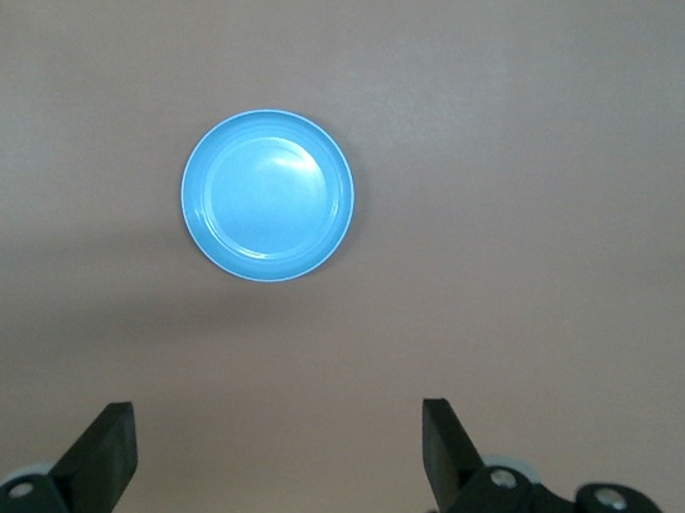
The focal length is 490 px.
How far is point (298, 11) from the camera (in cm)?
55.5
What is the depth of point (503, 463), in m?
0.631
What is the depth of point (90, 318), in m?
0.601
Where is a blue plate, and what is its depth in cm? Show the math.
Location: (266, 183)
Edge pixels: (182, 195), (353, 195)
Span in the image = 353 − 182 = 171 px
Physical span ≈ 19.7 cm
Depth = focal length × physical span ÷ span in the image = 490 × 19.7 ÷ 171 = 56.5 cm
